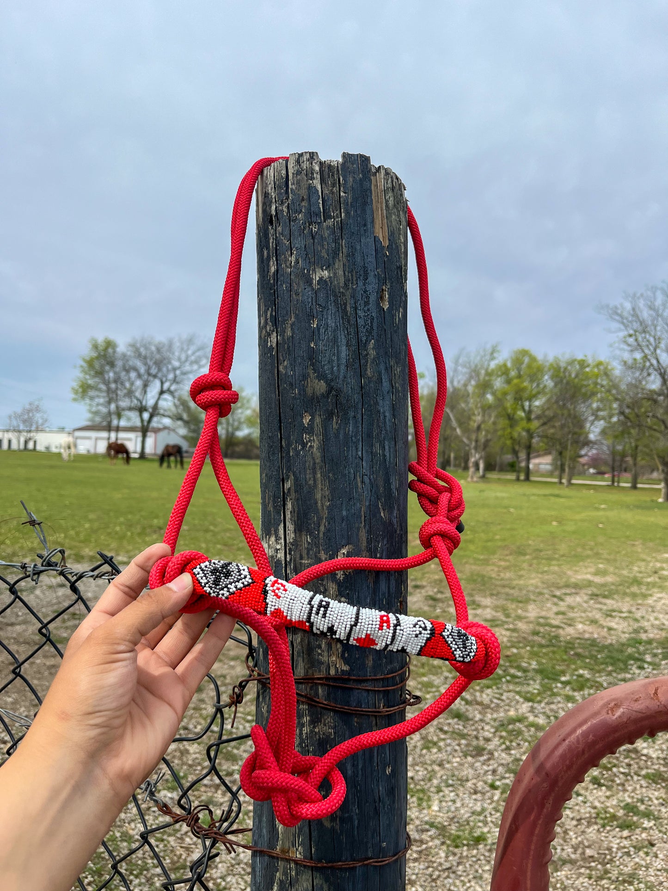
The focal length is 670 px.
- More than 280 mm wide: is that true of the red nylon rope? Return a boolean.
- False
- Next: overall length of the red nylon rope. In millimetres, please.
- 480 mm.
